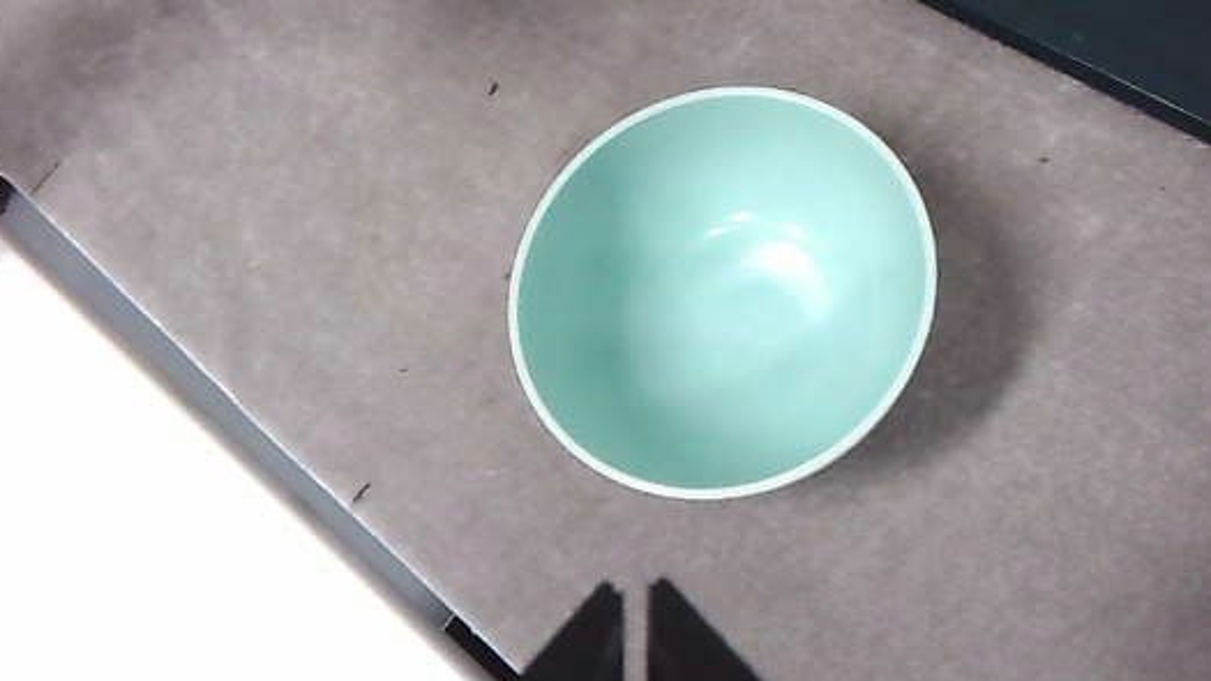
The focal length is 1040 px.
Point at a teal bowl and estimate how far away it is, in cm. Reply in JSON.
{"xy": [720, 282], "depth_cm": 34.0}
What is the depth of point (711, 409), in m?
0.328
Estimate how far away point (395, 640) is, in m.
0.344
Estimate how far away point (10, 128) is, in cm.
46.9
